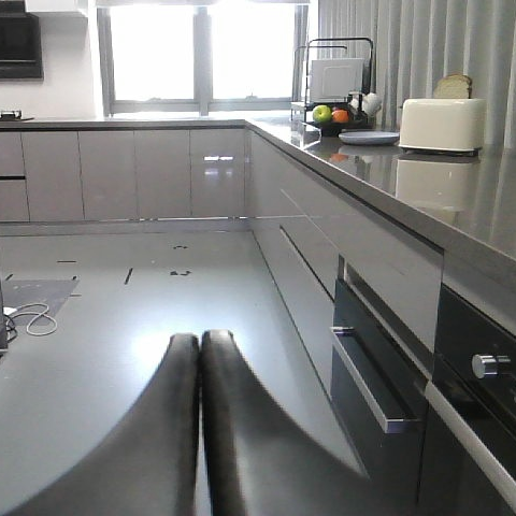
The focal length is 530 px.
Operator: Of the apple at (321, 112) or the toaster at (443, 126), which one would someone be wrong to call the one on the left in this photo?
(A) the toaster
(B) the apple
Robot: A
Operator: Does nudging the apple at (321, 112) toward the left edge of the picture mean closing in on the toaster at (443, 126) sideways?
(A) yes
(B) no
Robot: B
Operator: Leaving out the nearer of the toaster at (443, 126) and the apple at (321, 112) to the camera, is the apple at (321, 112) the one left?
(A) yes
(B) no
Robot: A
